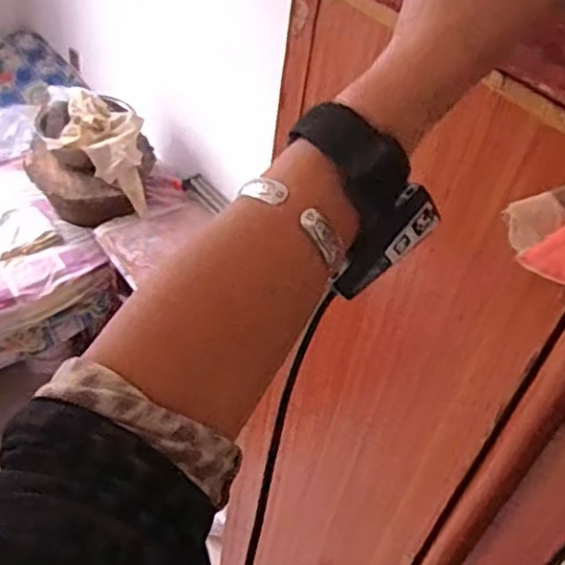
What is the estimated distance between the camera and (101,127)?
202.7 cm

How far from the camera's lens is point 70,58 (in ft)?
8.485

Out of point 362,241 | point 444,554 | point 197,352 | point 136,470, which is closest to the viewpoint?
point 136,470

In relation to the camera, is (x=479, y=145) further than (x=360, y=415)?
No

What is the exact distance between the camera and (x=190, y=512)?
0.867 ft

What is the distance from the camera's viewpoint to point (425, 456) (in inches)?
25.47

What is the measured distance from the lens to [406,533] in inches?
28.02

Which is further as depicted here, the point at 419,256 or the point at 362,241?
the point at 419,256

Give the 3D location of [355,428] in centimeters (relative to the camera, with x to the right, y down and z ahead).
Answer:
(7.7, 15.6, 72.7)

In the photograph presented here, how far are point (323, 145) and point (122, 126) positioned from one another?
1.829 m

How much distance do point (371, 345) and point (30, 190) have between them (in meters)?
1.846

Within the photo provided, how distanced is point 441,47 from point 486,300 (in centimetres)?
24.8

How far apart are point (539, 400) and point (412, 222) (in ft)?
0.749

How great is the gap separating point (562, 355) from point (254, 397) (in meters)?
0.265

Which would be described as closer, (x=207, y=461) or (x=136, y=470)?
(x=136, y=470)

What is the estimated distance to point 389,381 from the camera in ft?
2.131

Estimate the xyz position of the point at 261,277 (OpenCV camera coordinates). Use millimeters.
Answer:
(-9, -2, 294)

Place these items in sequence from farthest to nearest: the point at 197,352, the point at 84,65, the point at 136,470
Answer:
the point at 84,65, the point at 197,352, the point at 136,470

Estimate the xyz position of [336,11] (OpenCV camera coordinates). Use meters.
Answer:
(0.043, -0.219, 0.557)

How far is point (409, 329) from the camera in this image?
1.965 ft

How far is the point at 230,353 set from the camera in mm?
289

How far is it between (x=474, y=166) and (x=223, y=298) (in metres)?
0.265

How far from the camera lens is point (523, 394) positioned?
1.708 feet
